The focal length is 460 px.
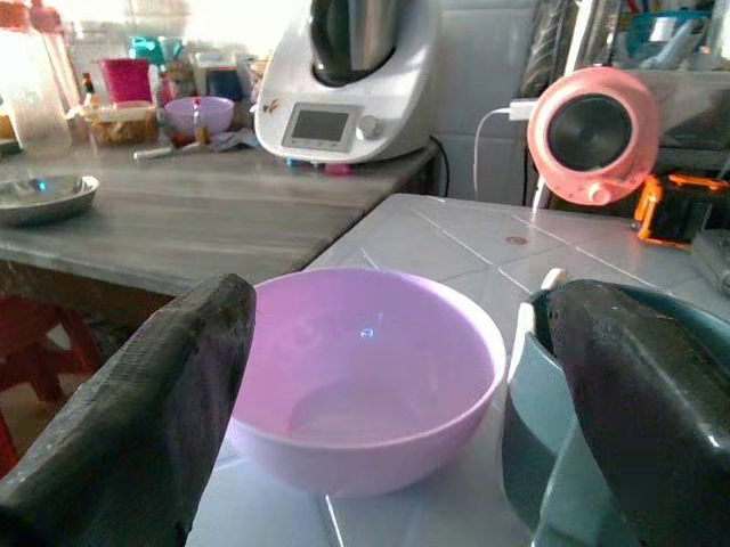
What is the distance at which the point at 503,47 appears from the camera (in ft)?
2.85

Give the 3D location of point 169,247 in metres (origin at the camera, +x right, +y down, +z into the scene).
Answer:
(-0.204, -0.021, 0.478)

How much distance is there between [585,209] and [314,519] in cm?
55.8

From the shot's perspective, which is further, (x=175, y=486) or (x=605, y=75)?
(x=605, y=75)

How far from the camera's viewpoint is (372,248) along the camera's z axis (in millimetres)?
485

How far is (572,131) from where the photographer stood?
1.728ft

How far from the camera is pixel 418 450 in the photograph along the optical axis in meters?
0.17

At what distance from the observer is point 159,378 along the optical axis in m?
0.06

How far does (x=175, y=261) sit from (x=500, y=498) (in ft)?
1.19

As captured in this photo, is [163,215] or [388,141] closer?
[163,215]

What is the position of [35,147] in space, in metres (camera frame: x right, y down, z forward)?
(-0.617, -0.226, 0.860)

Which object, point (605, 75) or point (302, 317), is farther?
point (605, 75)

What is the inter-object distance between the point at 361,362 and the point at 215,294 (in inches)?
8.28

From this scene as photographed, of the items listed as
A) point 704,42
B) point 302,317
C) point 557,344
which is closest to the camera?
point 557,344

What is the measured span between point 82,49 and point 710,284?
4.263ft

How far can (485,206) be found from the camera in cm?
62.1

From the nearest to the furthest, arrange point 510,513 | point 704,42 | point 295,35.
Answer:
point 510,513 → point 704,42 → point 295,35

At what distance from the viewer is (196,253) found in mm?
467

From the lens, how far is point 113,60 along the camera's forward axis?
1.01m

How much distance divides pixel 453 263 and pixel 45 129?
2.711 ft

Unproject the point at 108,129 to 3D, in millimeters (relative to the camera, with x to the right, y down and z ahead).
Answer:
(-517, -280, 926)

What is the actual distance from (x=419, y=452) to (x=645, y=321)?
0.12 meters

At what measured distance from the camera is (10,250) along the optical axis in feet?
1.59
